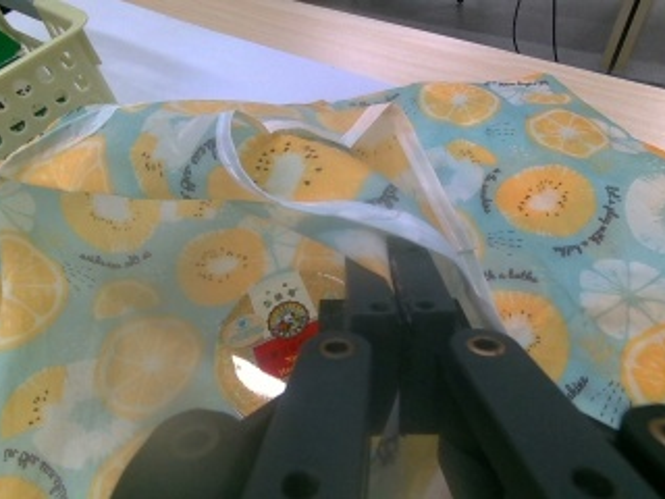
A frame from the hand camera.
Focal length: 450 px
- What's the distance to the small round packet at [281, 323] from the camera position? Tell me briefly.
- Close to 0.184 metres.
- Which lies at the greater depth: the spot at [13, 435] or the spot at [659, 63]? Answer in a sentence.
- The spot at [659, 63], it's more distant.
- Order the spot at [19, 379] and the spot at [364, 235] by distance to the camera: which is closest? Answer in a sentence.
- Pretty sure it's the spot at [364, 235].
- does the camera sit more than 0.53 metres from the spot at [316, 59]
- nope
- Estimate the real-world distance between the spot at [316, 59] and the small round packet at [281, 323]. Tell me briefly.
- 0.273 metres or so.
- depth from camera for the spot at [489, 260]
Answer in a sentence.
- It's 0.211 metres away.
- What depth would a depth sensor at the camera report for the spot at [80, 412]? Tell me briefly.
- 0.189 metres, roughly.
